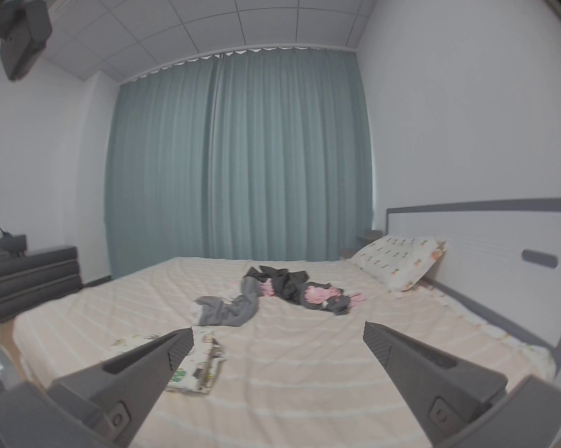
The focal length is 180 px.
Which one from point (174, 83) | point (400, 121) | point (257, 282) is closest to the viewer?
point (257, 282)

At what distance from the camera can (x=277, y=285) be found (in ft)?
2.586

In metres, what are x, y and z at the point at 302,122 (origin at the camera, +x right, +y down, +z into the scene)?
(0.228, -1.054, 1.754)

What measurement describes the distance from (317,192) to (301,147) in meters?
0.474

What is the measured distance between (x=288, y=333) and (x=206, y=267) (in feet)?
3.187

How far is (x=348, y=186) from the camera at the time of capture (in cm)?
178.2

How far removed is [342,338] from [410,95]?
153.0 centimetres

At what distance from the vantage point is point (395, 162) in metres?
1.304

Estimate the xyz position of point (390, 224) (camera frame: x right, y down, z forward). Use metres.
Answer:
(0.922, -0.012, 1.393)

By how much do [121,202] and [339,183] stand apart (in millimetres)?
2554

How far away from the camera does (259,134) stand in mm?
1768

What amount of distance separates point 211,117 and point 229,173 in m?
0.712

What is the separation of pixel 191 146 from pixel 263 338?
6.481 feet

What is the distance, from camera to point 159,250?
1801mm

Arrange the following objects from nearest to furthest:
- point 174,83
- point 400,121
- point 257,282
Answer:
point 257,282, point 400,121, point 174,83

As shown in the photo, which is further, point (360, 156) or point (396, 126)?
point (360, 156)

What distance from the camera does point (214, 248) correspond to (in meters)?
1.786

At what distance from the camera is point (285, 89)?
1752 mm

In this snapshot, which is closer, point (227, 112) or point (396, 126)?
point (396, 126)

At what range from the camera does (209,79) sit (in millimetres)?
1750

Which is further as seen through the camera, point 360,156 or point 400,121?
point 360,156

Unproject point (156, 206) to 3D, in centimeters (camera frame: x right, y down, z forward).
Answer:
(-138.5, -21.4, 179.0)

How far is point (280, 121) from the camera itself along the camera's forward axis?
1.759 metres
